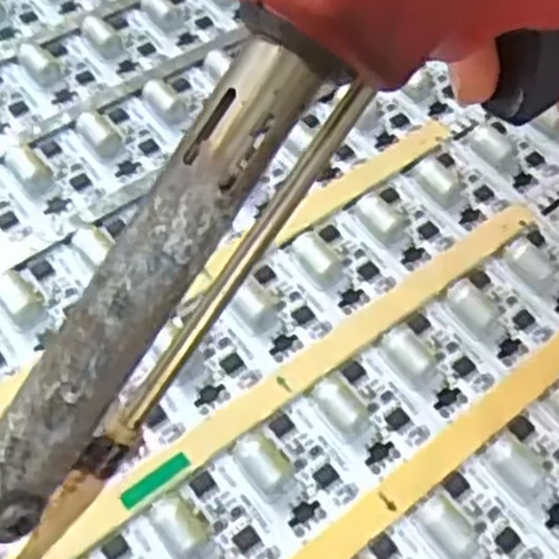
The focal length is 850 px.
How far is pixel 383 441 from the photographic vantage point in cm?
20.2

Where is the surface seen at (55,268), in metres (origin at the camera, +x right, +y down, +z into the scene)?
(-0.058, -0.003, 0.222)

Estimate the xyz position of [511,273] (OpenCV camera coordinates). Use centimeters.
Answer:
(6.2, -0.2, 22.7)

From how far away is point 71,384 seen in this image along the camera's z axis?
0.413 ft

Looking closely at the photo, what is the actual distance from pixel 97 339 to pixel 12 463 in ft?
0.074

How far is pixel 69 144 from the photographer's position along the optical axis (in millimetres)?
245

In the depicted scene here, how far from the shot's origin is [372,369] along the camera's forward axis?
0.693 feet

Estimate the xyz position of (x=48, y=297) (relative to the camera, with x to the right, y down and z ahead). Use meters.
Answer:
(-0.059, 0.004, 0.218)

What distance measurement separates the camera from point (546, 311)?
8.81 inches

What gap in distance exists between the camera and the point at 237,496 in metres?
0.193

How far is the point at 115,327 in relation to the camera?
0.125 metres

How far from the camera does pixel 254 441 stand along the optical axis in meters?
0.192

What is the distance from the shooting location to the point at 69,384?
126 millimetres
